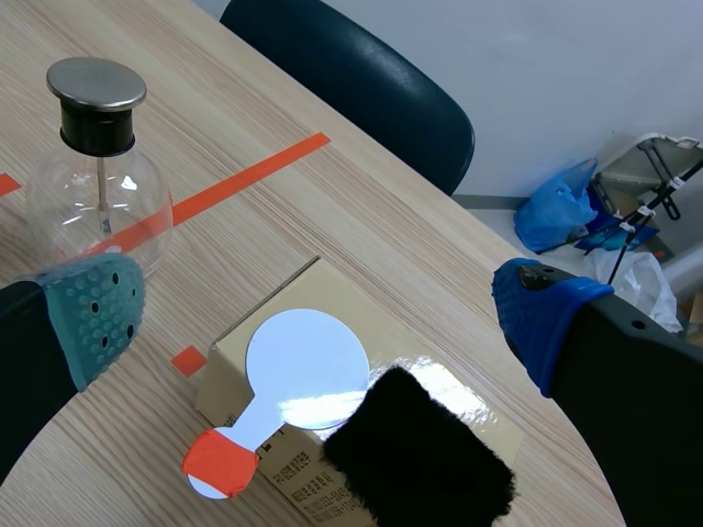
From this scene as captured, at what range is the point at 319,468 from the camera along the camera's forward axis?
8.82 inches

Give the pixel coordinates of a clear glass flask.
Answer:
[100, 208]

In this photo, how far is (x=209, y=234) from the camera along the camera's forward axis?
395mm

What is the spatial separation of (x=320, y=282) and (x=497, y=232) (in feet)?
5.49

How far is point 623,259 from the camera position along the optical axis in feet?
5.62

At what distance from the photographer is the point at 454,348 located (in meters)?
0.42

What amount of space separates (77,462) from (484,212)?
178.9 cm

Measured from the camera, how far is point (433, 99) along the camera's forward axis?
59.4cm

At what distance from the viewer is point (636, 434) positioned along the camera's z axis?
0.07m

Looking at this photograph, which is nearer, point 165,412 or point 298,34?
point 165,412

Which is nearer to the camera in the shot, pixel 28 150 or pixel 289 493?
pixel 289 493

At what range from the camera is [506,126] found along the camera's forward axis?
1.47 metres

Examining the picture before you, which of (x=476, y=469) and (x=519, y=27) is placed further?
(x=519, y=27)

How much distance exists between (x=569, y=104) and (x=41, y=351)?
1.70 metres

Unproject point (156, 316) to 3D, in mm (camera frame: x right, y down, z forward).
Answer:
(-156, 43, 330)

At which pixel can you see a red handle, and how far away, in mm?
(222, 461), 192 mm

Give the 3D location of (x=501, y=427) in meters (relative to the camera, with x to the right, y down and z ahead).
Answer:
(0.087, 0.101, 0.258)

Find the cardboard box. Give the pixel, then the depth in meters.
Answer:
(275, 450), 0.249 meters

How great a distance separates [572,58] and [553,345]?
1532 millimetres

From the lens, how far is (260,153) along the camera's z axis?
0.49 m
